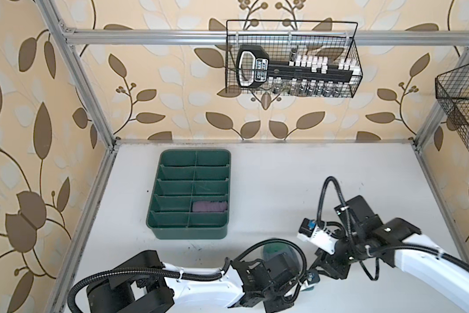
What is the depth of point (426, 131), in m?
1.19
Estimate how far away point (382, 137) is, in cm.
124.6
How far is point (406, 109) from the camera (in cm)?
114.9
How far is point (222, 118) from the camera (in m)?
1.18
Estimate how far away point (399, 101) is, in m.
1.13
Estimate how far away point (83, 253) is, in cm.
95.9
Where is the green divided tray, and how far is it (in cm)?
(191, 175), 104.8 cm
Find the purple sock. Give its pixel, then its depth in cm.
(200, 206), 98.2 cm
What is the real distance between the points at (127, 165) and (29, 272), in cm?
46.2
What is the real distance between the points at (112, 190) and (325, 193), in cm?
74.4
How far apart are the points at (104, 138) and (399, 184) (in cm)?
107.3
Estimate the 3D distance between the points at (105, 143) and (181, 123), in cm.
30.8
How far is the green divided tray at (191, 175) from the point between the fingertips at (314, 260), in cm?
46.6
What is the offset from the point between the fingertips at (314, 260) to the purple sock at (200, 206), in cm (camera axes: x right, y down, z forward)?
-31.0, -12.1, 16.1
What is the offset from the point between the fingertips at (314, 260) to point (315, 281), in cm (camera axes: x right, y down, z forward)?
-1.5, 2.9, -7.8
